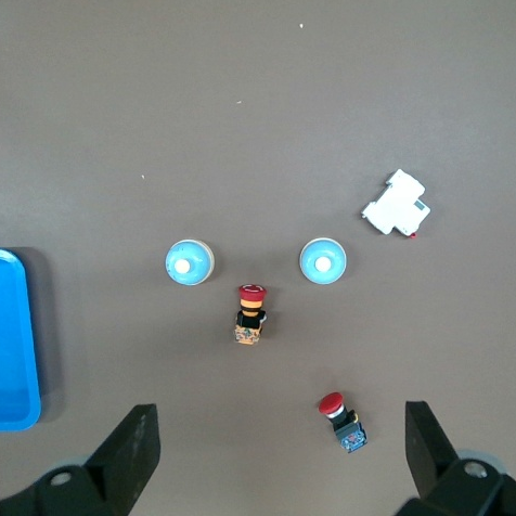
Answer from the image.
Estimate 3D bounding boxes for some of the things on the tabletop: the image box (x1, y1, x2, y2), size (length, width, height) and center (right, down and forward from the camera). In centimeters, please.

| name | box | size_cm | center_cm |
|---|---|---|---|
| blue round lid | [300, 237, 347, 284] | [5.8, 5.7, 4.0] | [8.8, 0.2, 55.6] |
| blue round lid | [166, 240, 215, 285] | [6.0, 5.6, 4.2] | [-8.9, 0.4, 58.3] |
| toy figure | [234, 284, 267, 345] | [8.1, 3.7, 3.0] | [-0.8, 7.7, 58.5] |
| toy figure | [319, 392, 367, 453] | [8.2, 3.8, 3.0] | [12.1, 23.0, 58.3] |

